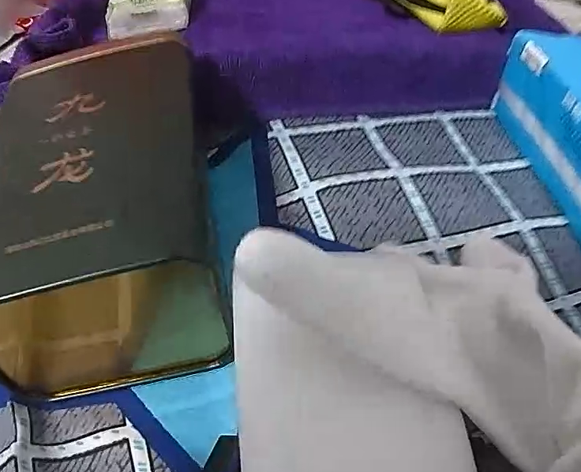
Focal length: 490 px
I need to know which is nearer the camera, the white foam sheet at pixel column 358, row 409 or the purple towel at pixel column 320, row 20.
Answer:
the white foam sheet
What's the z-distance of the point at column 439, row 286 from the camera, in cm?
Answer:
11.7 cm
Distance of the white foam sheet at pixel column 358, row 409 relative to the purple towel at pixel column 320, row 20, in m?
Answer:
0.272 m
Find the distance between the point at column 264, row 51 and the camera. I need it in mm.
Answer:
211 mm
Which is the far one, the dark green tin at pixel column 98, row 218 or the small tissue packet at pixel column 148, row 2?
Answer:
the small tissue packet
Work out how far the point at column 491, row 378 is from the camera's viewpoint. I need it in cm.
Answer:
10.4 cm
